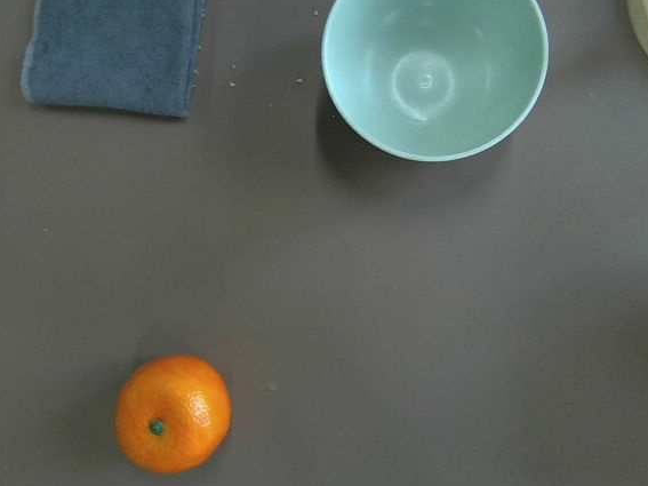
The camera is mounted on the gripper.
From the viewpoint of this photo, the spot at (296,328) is 14.8 in away.
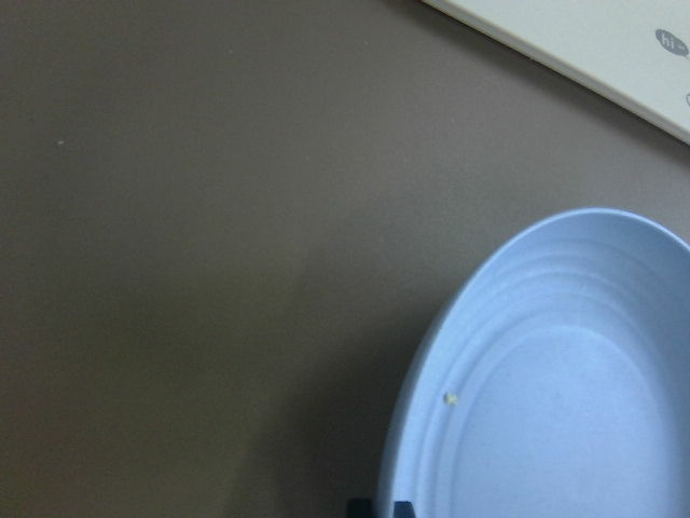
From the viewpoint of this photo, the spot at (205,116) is 8.6 in away.
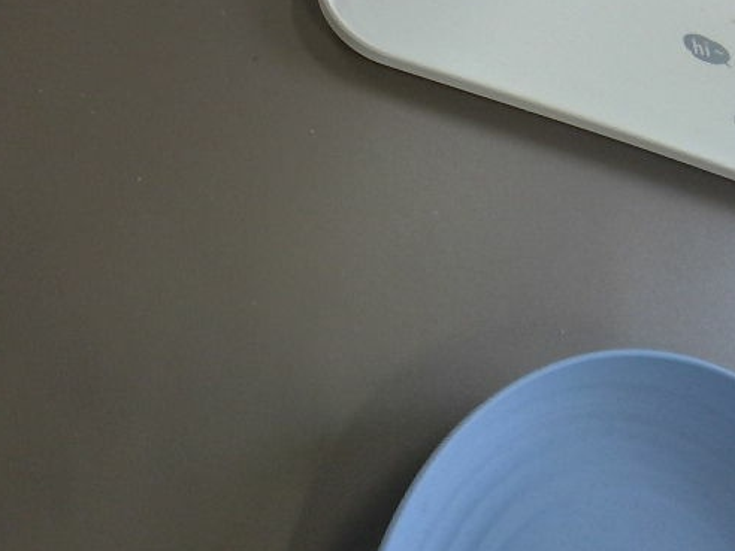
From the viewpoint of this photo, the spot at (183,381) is 8.9 in away.
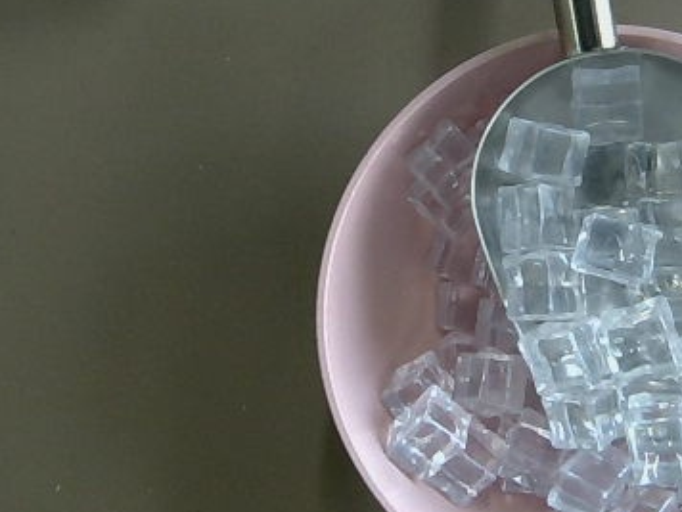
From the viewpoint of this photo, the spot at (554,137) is 11.9 in away.
